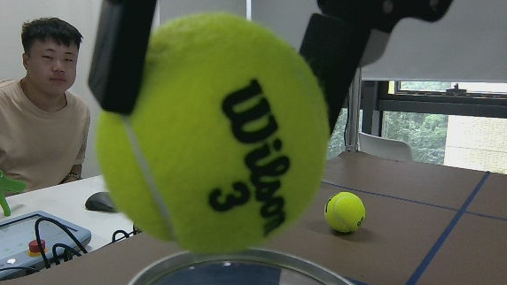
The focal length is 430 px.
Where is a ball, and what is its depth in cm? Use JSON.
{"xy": [212, 165], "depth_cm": 15.9}
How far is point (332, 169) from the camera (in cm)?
123.5
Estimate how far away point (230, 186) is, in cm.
16.4
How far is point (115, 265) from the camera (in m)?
0.622
